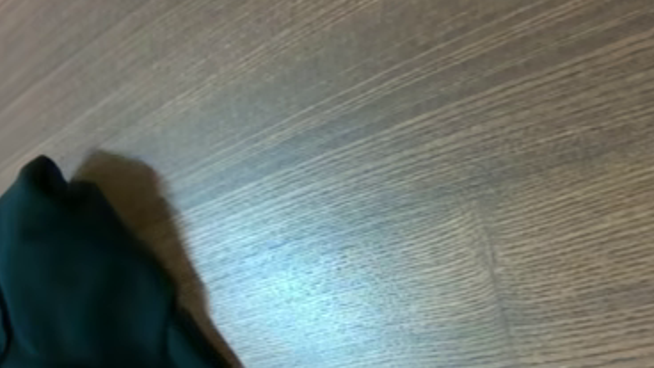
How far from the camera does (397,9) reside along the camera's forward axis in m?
0.269

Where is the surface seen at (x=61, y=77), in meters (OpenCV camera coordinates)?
(-0.183, -0.073, 0.418)

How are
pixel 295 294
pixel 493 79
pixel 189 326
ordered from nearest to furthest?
1. pixel 493 79
2. pixel 295 294
3. pixel 189 326

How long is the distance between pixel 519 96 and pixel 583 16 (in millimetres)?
39

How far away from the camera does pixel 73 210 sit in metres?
0.365

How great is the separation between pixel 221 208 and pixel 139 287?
7.2 cm

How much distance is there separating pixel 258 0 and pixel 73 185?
0.571 ft

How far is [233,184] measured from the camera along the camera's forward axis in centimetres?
32.4

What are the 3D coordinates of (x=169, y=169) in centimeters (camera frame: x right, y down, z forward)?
(-9.3, -0.8, 35.3)

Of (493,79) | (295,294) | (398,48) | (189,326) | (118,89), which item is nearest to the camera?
(493,79)

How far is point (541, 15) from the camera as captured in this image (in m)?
0.231

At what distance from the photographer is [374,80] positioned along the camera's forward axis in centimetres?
27.5

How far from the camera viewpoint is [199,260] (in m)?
0.337

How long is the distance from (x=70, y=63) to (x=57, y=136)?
0.168 ft

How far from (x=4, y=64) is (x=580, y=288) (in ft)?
1.447

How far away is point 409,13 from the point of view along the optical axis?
265 mm

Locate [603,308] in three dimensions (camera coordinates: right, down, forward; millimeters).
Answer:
(107, 48, 212)

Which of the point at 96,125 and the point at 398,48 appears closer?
the point at 398,48

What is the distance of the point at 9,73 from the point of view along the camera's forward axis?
457 mm

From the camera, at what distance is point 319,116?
0.292m

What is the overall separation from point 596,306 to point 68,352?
29.3cm

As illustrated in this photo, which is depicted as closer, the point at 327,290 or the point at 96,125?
the point at 327,290

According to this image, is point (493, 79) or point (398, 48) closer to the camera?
point (493, 79)
